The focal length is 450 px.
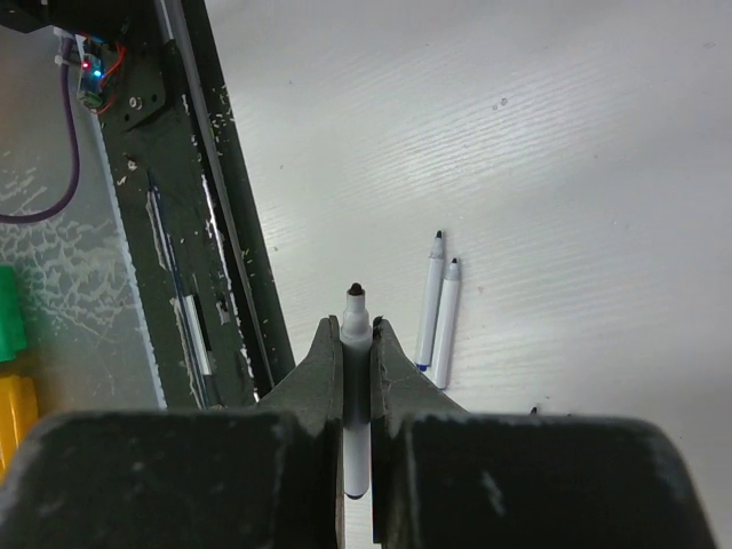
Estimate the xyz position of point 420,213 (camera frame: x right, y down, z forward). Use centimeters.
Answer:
(3.3, -3.8, 27.3)

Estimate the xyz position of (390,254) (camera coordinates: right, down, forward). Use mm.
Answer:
(16, -14, 286)

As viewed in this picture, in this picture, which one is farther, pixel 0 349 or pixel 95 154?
pixel 0 349

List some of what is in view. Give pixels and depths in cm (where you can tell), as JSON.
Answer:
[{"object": "purple cable", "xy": [72, 136]}, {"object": "lit circuit board", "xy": [92, 74], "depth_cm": 40.4}, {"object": "scuffed black mounting plate", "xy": [217, 230], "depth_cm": 36.0}]

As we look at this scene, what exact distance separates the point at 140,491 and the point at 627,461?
35mm

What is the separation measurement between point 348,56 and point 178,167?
0.576 ft

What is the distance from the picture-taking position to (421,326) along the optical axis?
27.6cm

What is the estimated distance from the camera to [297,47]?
1.004 feet

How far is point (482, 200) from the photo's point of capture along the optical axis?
0.834 feet

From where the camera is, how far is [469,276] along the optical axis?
262mm

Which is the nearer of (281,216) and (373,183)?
(373,183)

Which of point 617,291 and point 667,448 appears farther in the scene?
point 617,291

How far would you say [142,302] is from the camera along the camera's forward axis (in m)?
0.410

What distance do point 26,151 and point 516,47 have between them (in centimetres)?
52.4

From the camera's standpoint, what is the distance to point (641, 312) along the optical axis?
22.1cm

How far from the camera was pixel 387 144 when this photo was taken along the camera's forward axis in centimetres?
28.0

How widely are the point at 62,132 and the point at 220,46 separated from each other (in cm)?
23.1

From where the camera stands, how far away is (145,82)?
371 mm
